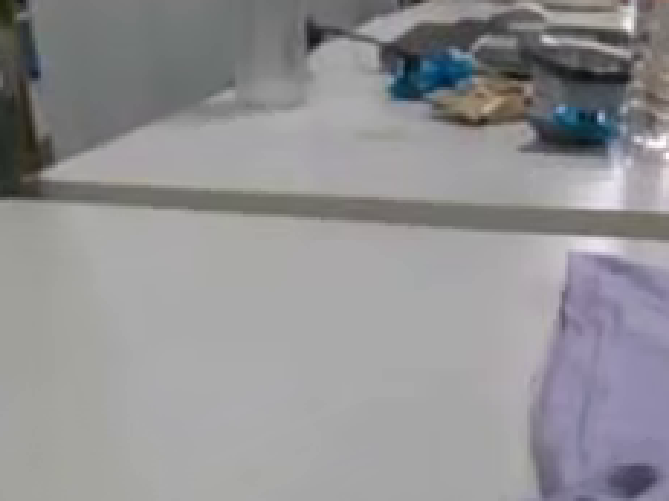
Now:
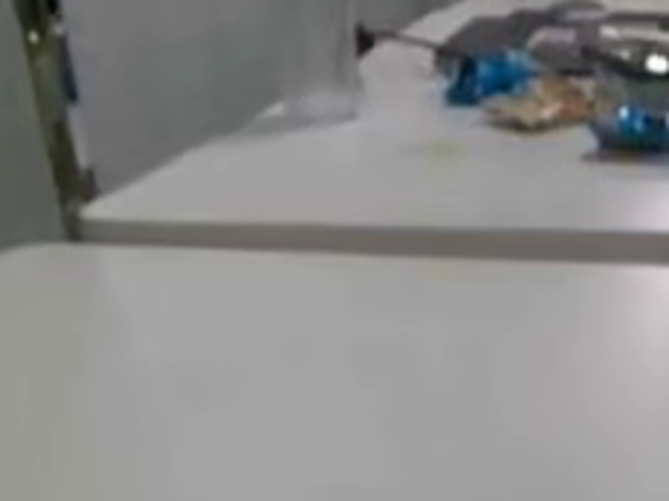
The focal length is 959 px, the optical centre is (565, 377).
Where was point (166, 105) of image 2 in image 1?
[104, 100]
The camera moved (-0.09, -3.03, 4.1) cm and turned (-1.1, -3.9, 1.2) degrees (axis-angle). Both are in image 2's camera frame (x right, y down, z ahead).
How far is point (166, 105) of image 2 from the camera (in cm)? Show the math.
Same point in image 1: (104, 100)
Lens distortion: small
With the camera's turn undone = (104, 100) rotated by (1.1, 3.9, -1.2) degrees = (174, 97)
Parallax in x = 174 − 166 = 8 px, too small to triangulate
Depth ≈ 219.1 cm
